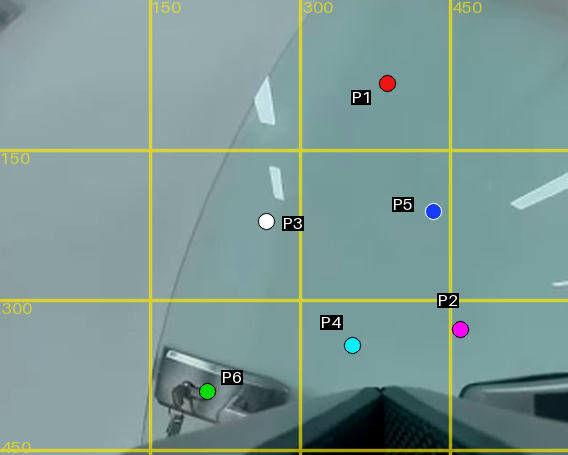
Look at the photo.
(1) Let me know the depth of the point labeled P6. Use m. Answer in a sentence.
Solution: The point labeled P6 has a depth from the camera of 0.327 m.
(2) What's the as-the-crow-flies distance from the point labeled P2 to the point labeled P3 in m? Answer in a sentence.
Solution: The distance separating the point labeled P2 and the point labeled P3 is roughly 0.315 m.
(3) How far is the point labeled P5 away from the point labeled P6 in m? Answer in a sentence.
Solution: Going straight from the point labeled P5 to the point labeled P6 covers 0.396 m.
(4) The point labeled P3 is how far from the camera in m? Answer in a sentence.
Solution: From where the picture was taken, the point labeled P3 is about 0.393 m away.
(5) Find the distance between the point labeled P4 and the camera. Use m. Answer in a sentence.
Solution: The distance from the camera to the point labeled P4 comes out to 0.333 m.
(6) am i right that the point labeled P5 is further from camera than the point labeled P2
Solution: yes
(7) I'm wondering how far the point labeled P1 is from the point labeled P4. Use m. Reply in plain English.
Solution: Straight-line distance, the point labeled P4 to the point labeled P1: 0.436 m.
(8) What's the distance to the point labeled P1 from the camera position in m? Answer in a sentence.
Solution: The distance from the camera to the point labeled P1 is 0.439 m.
